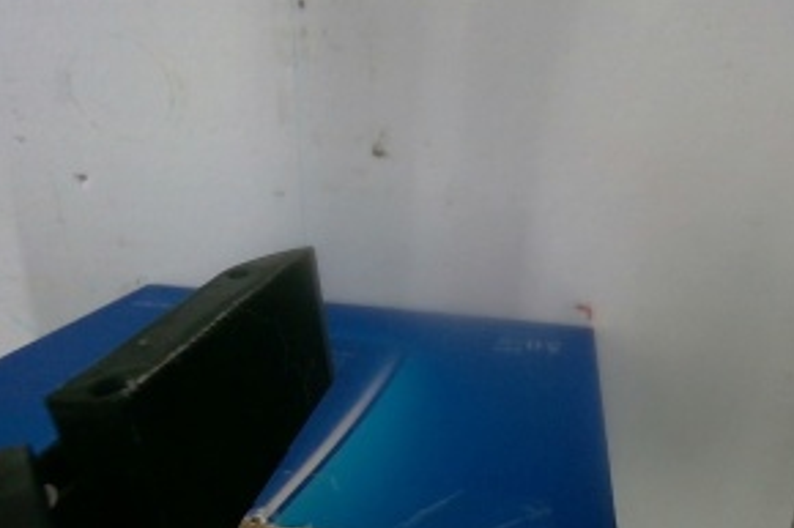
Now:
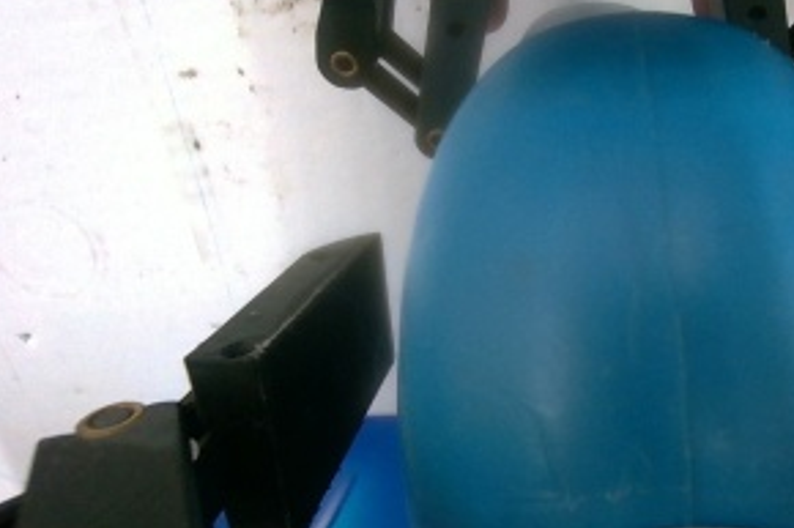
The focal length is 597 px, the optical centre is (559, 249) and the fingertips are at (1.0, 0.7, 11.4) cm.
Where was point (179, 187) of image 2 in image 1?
[273, 44]
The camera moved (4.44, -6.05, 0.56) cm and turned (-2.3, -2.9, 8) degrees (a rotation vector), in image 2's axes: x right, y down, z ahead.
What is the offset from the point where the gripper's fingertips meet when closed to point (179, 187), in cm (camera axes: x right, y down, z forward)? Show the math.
Same point in image 1: (273, 44)
Lens distortion: small
Without the rotation = (273, 44) rotated by (2.3, 2.9, -8) degrees = (279, 62)
Parallax in y = 62 - 187 = -125 px
Pixels from centre = 62 - 249 = -187 px
Depth = (focal length · move down - pixels from centre · move ahead) / parallax = (597 · (-6.05) - (-187) · 0.56) / (-125) = (-3611.85 - (-104.72)) / (-125) = -3507.13 / (-125) = 28.1 cm
Right of the camera ≈ -18.1 cm
Down from the camera ≈ -3.0 cm
From the fingertips = (right, down, depth) - fingertips = (-18.1, -3.0, 28.1) - (1.0, 0.7, 11.4) = (-19.1, -3.7, 16.7) cm
Would closing now pinch that exact spot? no
